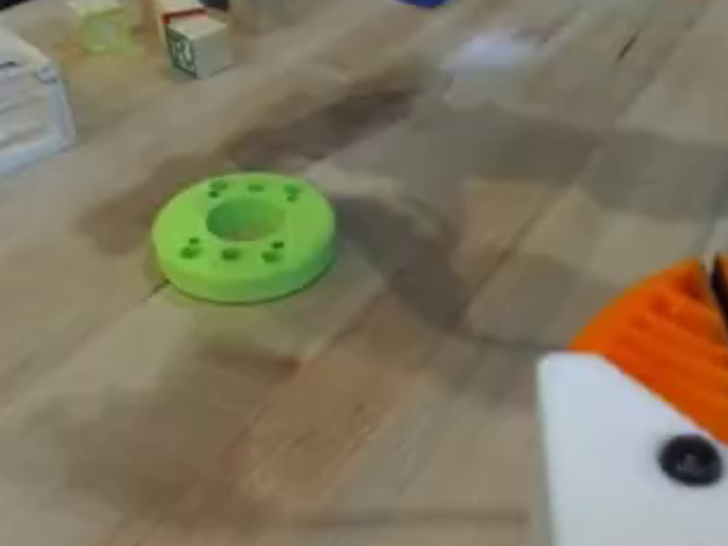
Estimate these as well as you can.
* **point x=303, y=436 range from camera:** 0.36 meters
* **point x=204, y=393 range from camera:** 0.38 meters
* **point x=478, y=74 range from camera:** 0.61 meters
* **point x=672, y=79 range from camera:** 0.61 meters
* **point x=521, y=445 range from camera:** 0.36 meters
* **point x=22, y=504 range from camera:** 0.35 meters
